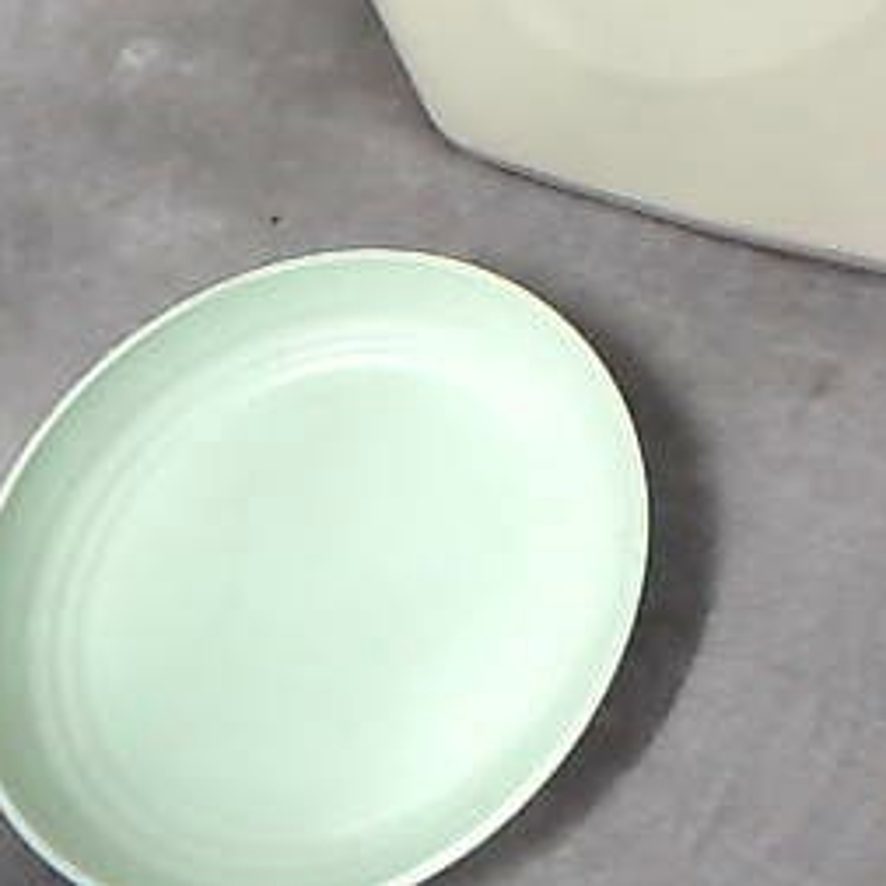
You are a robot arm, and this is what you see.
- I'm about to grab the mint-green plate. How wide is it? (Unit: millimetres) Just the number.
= 197
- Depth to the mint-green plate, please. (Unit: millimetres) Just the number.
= 439
